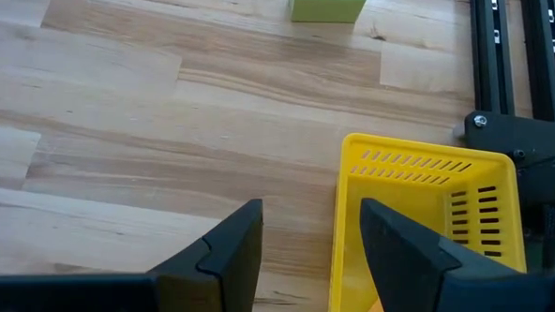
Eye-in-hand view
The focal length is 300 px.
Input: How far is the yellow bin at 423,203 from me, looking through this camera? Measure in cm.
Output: approximately 23.8 centimeters
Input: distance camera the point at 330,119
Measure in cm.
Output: approximately 25.5 centimeters
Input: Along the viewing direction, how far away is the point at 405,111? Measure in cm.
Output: approximately 26.1 centimeters
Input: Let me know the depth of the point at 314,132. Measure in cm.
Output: approximately 25.1 centimeters
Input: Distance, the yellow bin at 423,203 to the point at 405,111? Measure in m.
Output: approximately 0.080 meters
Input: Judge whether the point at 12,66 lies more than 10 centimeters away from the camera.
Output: yes
